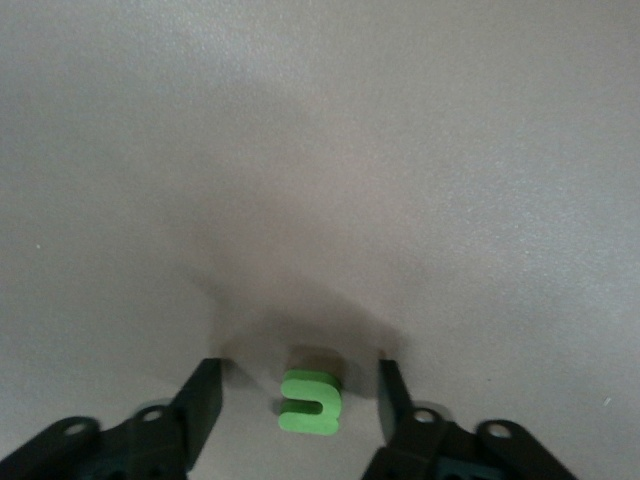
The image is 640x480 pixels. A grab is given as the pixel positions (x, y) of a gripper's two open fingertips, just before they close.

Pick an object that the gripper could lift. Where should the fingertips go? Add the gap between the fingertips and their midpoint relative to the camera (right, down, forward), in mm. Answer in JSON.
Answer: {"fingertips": [[253, 396], [368, 401]], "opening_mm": 44, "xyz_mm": [-5, 60, 149]}

